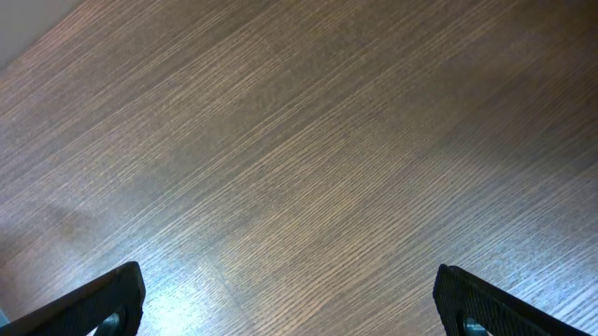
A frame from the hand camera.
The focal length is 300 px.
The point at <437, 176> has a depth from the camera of 27 cm.
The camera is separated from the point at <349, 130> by 28 cm.
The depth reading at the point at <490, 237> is 26 cm.
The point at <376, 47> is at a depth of 28 cm.
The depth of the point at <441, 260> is 26 cm.
